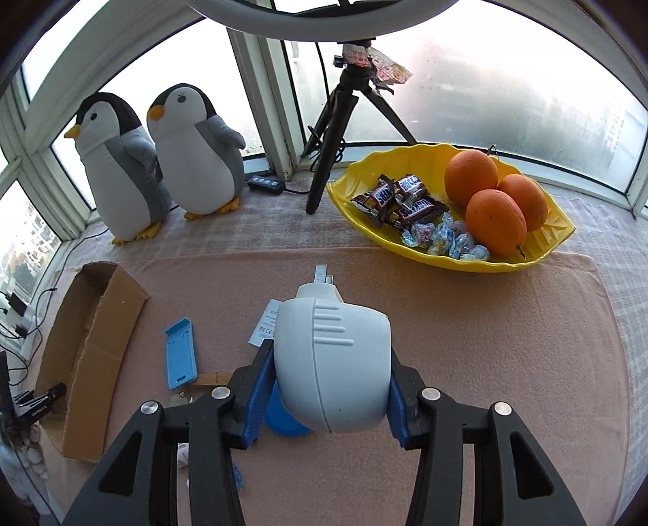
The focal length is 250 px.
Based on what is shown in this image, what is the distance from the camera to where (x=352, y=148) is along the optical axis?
0.368 meters

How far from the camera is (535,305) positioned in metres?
0.197

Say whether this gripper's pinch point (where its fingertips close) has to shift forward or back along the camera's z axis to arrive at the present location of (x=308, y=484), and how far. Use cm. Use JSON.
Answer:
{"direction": "forward", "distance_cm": 1.9}

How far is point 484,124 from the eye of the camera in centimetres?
29.4

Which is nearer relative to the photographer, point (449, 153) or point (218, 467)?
point (218, 467)

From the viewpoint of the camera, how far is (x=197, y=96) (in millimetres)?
225

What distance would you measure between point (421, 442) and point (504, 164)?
36.2cm

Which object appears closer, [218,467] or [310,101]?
[218,467]

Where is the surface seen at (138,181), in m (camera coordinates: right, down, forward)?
(-0.308, -0.166, 0.303)

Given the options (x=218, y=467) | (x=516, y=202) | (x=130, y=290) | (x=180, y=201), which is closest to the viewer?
(x=218, y=467)

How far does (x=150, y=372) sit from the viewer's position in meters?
0.218

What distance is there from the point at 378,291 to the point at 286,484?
0.637 feet

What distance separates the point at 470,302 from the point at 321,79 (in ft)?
1.155

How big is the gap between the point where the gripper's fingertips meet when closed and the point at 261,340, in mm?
92

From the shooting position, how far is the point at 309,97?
30.2 cm

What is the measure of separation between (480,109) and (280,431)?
0.497 metres

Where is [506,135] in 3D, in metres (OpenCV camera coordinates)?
(0.319, -0.257, 0.296)

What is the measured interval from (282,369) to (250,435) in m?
0.033

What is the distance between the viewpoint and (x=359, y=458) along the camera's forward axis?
15.7 cm

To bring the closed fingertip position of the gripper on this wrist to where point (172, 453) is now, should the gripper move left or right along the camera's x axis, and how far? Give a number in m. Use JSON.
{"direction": "left", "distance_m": 0.051}

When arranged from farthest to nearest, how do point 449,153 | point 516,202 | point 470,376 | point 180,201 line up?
point 180,201, point 449,153, point 516,202, point 470,376

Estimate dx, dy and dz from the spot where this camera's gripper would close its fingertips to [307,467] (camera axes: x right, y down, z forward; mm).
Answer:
(-15, 110, 28)

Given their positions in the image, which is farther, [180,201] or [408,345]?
[180,201]

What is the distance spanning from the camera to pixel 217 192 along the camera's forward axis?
0.323m

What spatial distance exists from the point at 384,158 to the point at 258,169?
0.708 feet

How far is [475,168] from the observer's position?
23.2 centimetres

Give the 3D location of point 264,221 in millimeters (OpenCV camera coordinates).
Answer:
(-82, -80, 323)
